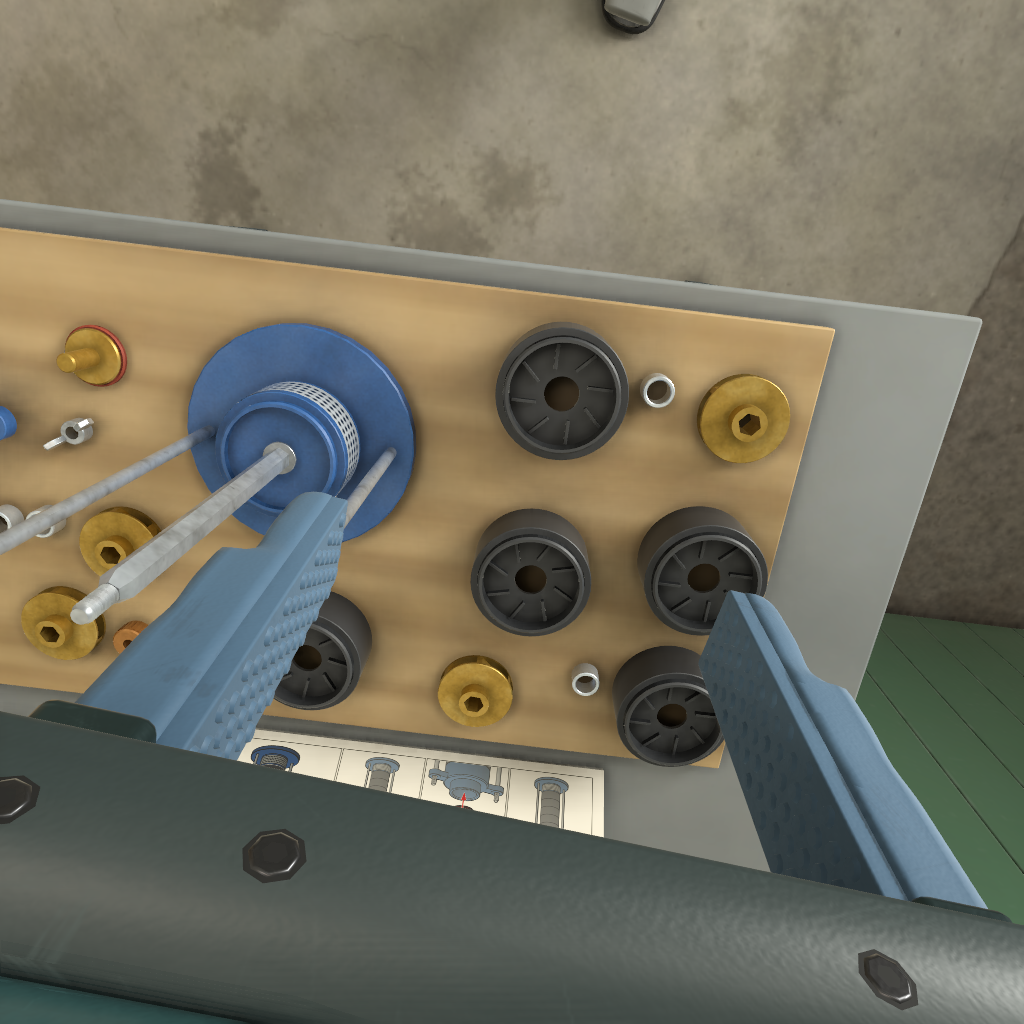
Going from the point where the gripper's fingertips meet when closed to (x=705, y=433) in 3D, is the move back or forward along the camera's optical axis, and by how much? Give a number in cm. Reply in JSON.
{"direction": "forward", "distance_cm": 30.0}

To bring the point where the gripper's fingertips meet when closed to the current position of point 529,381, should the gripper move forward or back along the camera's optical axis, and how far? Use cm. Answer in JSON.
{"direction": "forward", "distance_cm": 27.5}

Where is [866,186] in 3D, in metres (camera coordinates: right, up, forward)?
(0.571, 0.525, 1.137)

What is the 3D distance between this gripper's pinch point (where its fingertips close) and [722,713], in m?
0.046

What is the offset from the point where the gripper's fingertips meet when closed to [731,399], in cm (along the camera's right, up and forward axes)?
(13.4, 8.6, 29.2)

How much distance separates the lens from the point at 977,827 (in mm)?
848

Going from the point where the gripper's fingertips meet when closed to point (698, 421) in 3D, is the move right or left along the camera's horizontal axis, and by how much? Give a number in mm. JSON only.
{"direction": "right", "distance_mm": 117}

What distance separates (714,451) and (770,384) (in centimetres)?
5.3

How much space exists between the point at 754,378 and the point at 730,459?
0.053 metres

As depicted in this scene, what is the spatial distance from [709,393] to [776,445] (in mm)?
54

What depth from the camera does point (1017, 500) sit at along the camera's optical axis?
1308 millimetres

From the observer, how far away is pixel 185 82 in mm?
1123

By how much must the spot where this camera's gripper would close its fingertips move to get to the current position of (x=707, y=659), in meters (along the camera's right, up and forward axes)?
(0.038, -0.016, 0.001)

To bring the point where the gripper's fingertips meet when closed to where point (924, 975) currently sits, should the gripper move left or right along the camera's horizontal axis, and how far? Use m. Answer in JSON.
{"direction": "right", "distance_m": 0.030}

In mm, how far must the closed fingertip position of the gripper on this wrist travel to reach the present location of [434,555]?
355

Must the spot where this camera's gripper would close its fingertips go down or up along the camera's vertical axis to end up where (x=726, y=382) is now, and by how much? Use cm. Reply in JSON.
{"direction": "up", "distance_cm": 9.6}

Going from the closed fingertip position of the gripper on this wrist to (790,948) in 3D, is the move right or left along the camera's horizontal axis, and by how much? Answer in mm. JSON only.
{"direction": "right", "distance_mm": 19}

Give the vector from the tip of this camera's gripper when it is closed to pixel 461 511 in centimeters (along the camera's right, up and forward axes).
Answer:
(-3.9, 1.6, 33.7)

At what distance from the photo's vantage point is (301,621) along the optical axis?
122mm

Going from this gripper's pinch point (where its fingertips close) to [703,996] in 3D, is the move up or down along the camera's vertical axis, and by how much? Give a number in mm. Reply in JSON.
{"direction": "down", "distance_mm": 20}
